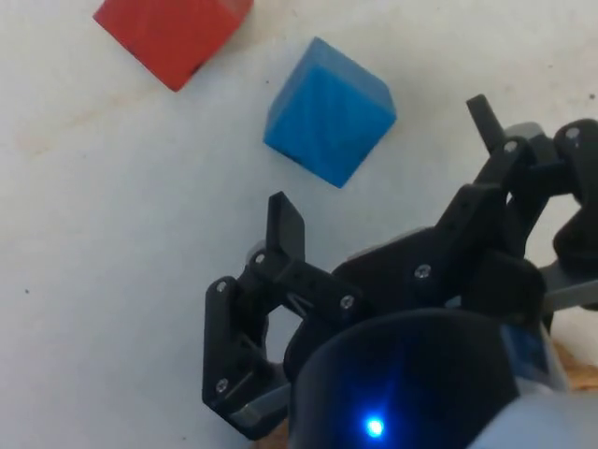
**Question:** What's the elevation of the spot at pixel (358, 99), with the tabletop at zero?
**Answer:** 2.1 in.

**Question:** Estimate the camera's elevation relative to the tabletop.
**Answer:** 12.6 in.

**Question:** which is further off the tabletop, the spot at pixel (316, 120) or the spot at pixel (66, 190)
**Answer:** The spot at pixel (316, 120).

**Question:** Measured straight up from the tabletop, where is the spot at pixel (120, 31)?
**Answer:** 2.0 in.

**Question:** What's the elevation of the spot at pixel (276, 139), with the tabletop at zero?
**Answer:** 2.0 in.

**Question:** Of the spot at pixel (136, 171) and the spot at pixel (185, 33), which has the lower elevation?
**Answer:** The spot at pixel (136, 171).

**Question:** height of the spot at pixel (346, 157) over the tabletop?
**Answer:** 2.1 in.

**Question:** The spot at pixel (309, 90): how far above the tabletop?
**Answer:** 2.0 in.

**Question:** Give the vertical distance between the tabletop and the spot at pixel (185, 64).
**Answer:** 2.0 in.

